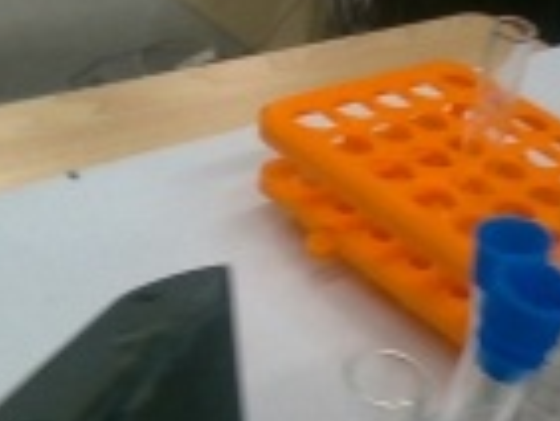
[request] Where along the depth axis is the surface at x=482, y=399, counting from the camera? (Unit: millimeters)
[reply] Estimated at 158 millimeters.
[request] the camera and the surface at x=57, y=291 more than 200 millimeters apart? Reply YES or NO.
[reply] YES
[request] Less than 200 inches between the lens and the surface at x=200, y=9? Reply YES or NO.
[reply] YES
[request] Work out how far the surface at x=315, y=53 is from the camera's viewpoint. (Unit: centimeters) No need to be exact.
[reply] The surface at x=315, y=53 sits about 59 centimeters away.
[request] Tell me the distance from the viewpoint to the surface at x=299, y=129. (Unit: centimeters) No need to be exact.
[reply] 36 centimeters from the camera.
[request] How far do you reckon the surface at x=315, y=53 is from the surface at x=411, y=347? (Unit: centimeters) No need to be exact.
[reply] That's roughly 31 centimeters.
